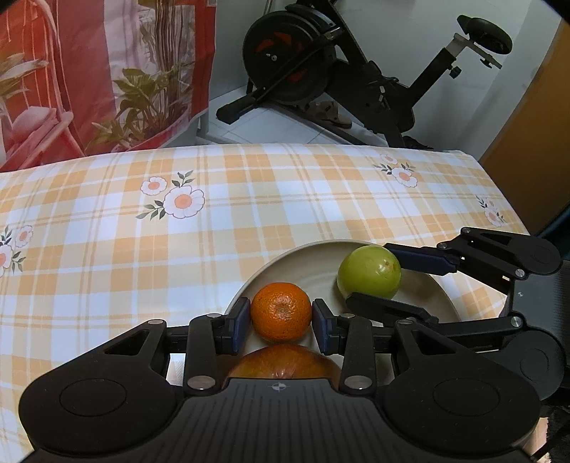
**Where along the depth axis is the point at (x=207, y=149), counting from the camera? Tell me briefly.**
28.5 centimeters.

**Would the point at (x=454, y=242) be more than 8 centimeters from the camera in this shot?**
yep

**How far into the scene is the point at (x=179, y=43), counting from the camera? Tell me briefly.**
Its depth is about 51.4 centimeters.

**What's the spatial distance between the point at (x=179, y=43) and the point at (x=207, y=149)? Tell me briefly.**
Just about 50.2 centimeters.

